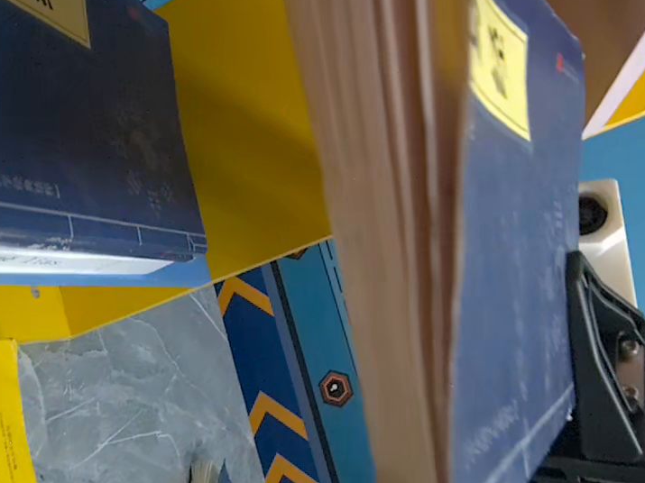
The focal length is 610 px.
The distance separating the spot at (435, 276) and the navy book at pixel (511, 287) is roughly 6.5 cm.
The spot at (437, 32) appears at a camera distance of 10.3 cm.
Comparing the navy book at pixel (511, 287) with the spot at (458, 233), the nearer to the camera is the spot at (458, 233).
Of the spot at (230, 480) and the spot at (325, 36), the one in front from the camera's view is the spot at (325, 36).
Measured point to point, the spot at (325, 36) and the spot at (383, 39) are 1.0 cm apart.
